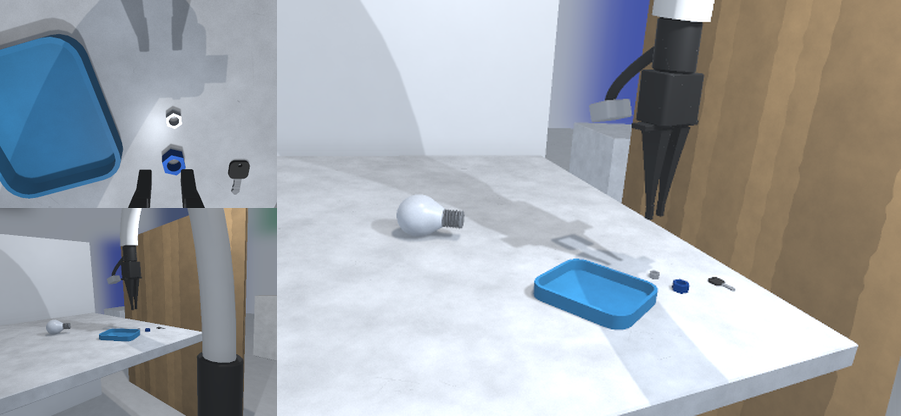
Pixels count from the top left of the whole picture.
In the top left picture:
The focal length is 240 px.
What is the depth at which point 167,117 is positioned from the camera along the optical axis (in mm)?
201

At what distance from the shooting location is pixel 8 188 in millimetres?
225

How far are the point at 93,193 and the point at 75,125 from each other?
0.246ft

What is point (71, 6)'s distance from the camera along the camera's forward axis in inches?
6.99

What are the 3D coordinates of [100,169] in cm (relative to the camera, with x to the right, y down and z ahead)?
(-3.3, 5.8, 22.5)

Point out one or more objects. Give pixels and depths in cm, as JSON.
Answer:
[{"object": "nut", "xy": [174, 124], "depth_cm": 20.7}, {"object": "tray", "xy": [39, 115], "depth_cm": 21.1}, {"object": "key", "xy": [238, 173], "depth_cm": 22.4}]

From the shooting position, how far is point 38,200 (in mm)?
251

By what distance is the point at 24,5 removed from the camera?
18.0 centimetres

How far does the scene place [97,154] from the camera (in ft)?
0.733

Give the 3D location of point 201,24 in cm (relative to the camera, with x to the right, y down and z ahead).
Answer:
(4.8, -6.1, 17.6)

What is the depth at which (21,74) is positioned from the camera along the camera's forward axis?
0.649 ft

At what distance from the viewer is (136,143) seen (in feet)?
0.724
